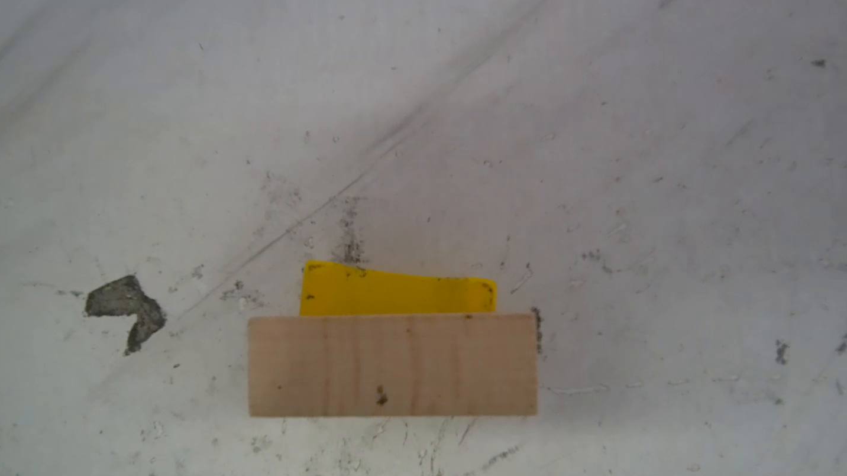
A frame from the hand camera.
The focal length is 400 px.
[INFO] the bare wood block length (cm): 7
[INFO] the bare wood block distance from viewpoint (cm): 10
